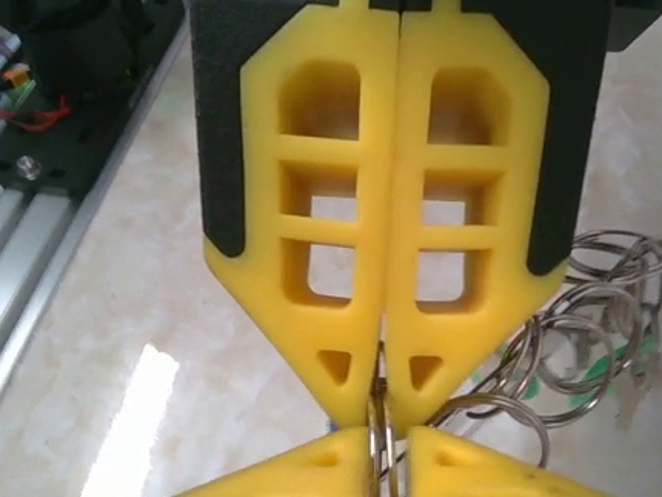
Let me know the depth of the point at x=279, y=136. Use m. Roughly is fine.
0.08
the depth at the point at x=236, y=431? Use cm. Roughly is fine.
30
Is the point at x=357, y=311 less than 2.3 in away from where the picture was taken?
no
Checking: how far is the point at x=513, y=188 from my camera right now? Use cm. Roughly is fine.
8
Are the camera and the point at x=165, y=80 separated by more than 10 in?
yes
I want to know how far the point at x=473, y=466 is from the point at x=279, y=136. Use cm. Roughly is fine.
5
